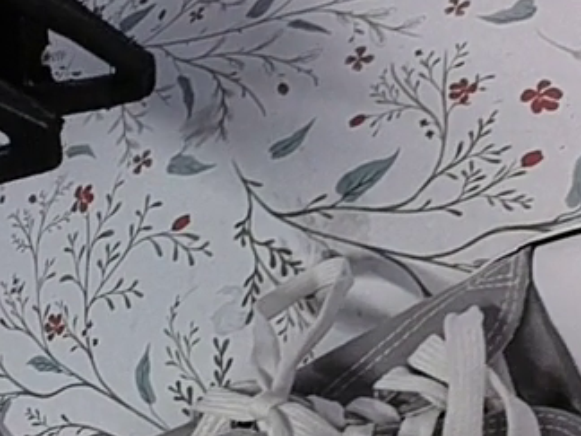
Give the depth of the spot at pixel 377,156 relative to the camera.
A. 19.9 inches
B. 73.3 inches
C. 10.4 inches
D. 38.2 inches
C. 10.4 inches

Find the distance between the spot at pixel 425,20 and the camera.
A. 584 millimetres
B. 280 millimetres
B. 280 millimetres

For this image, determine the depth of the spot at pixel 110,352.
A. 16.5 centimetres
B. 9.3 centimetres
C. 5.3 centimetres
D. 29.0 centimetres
D. 29.0 centimetres

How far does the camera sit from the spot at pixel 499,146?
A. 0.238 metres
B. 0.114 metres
A. 0.238 metres

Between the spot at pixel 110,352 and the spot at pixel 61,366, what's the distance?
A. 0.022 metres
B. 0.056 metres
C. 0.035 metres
C. 0.035 metres

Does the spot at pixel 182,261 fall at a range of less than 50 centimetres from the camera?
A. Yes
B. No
A. Yes

